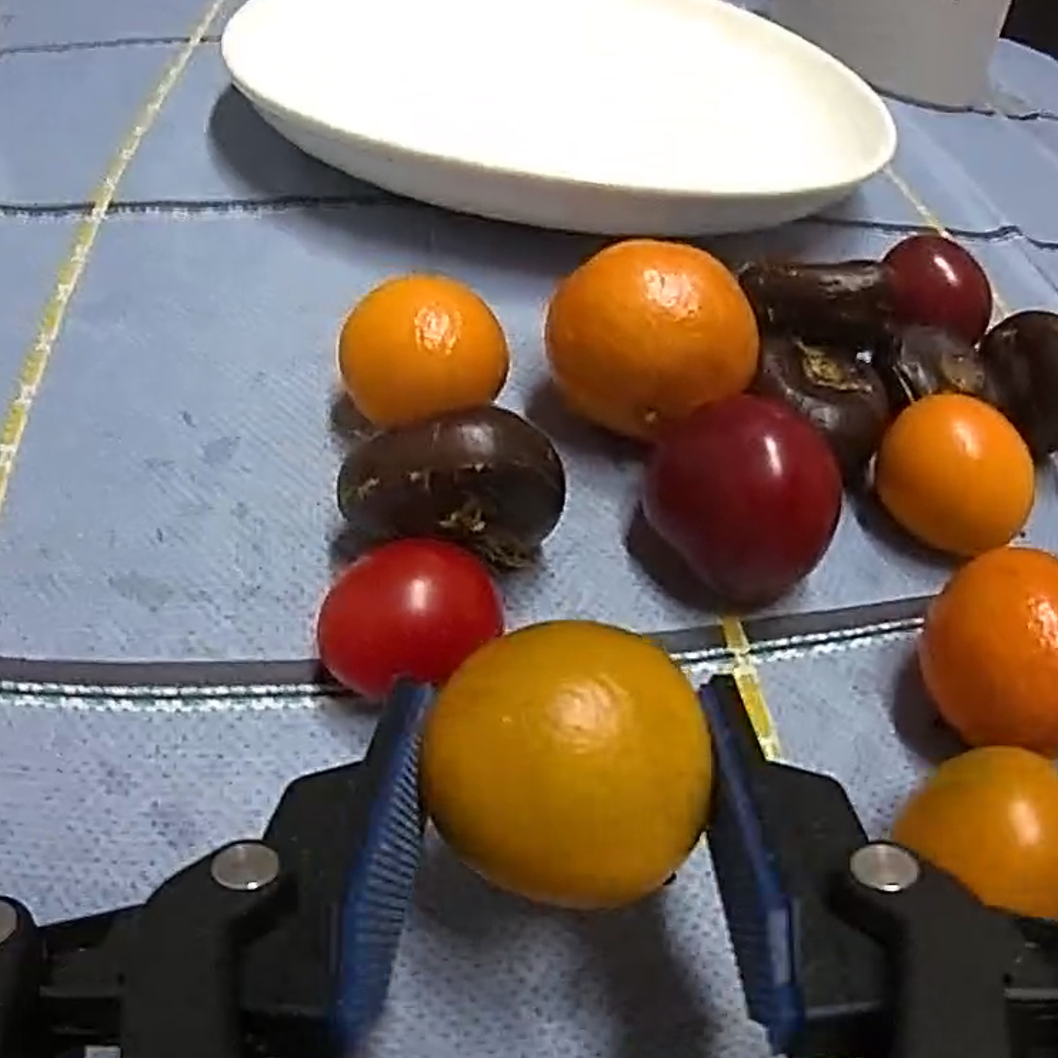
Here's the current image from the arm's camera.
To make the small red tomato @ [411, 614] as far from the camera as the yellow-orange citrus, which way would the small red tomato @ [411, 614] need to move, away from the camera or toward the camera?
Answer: toward the camera
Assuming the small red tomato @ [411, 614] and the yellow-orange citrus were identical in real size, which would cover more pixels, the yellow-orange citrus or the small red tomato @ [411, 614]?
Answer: the yellow-orange citrus
